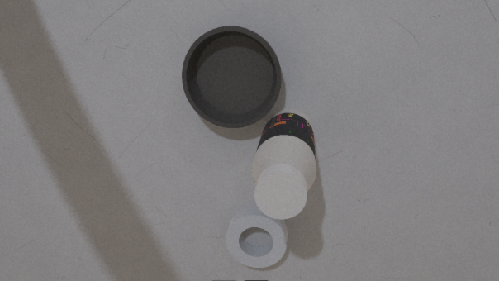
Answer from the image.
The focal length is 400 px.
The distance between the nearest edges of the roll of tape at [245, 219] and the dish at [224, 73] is 3 inches.
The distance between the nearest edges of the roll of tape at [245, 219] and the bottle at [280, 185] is 2 inches.
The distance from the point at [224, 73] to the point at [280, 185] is 5 inches.
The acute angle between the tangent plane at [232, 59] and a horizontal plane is 0°.
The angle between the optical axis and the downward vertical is 19°.
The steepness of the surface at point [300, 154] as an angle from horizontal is 72°.
